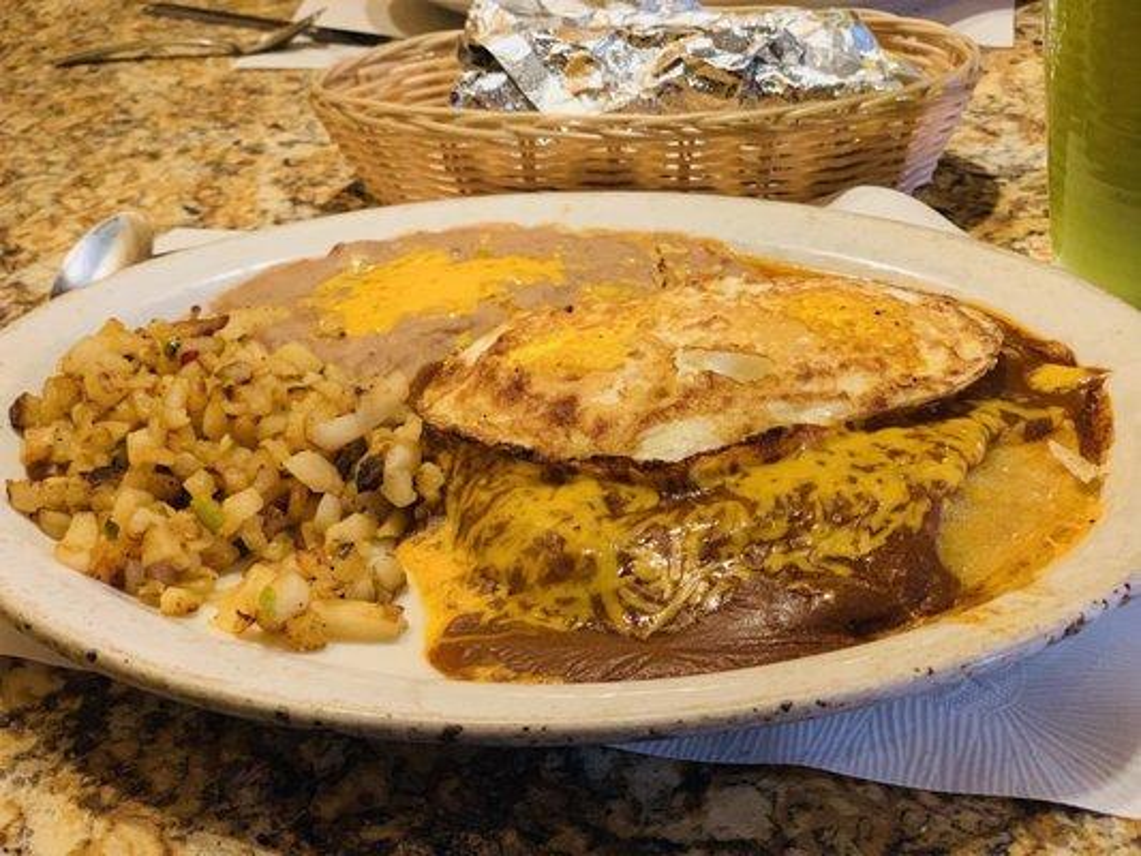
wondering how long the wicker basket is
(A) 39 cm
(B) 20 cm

(B) 20 cm

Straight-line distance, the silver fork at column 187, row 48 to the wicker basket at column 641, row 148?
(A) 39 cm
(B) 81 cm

(A) 39 cm

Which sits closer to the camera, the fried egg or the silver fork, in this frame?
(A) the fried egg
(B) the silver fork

(A) the fried egg

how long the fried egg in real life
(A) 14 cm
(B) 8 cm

(A) 14 cm

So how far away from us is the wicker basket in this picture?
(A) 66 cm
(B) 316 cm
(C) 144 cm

(A) 66 cm

